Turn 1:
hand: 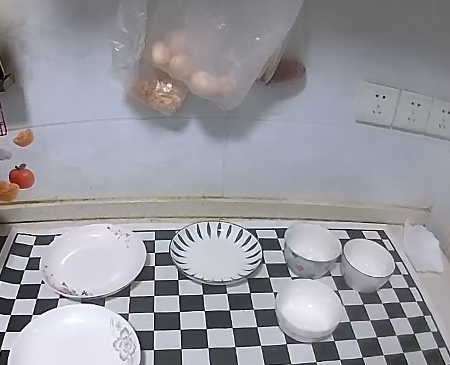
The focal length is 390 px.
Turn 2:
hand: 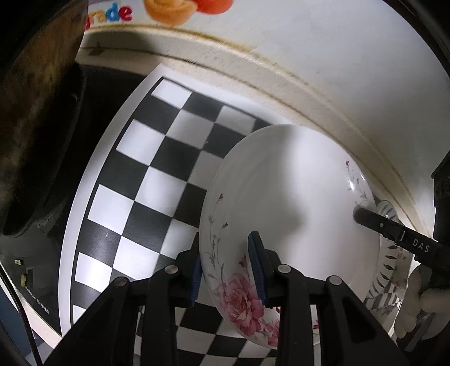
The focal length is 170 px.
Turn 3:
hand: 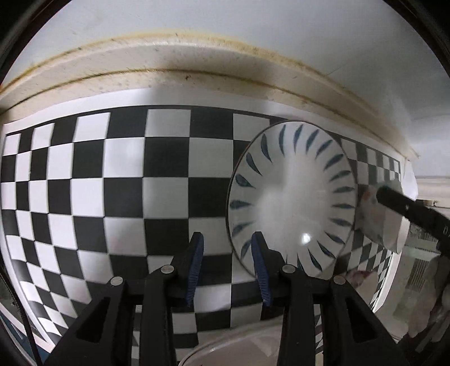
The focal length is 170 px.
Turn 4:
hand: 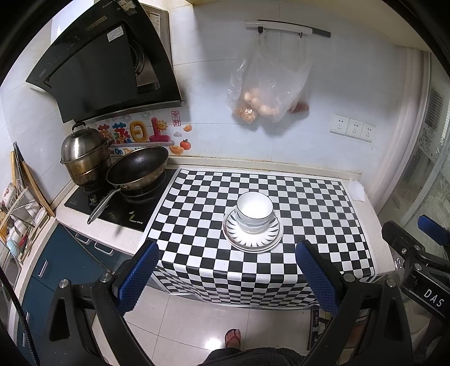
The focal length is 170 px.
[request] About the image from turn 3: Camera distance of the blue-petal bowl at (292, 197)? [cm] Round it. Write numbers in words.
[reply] nineteen centimetres
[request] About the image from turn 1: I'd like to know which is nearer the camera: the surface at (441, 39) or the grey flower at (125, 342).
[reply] the grey flower at (125, 342)
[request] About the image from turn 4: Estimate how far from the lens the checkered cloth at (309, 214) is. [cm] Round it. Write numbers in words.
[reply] sixty-one centimetres
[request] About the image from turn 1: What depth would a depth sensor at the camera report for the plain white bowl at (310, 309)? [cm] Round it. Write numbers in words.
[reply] fifty-nine centimetres
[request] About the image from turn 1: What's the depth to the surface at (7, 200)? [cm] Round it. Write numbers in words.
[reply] seventy-six centimetres
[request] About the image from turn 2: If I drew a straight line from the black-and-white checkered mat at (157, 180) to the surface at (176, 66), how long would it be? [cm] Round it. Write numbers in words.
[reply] sixteen centimetres
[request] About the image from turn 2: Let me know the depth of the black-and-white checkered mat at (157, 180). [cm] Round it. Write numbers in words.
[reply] sixteen centimetres
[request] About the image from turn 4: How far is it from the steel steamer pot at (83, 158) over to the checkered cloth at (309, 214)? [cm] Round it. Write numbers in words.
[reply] one hundred three centimetres
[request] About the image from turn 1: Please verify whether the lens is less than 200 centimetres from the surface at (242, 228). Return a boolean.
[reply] true
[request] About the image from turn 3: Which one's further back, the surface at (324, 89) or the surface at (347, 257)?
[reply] the surface at (347, 257)
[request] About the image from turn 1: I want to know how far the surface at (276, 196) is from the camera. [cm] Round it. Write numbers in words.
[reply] eighty-four centimetres
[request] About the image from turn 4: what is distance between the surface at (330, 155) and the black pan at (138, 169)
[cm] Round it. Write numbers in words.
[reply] ninety-four centimetres
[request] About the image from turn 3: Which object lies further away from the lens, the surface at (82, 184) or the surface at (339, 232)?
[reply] the surface at (339, 232)
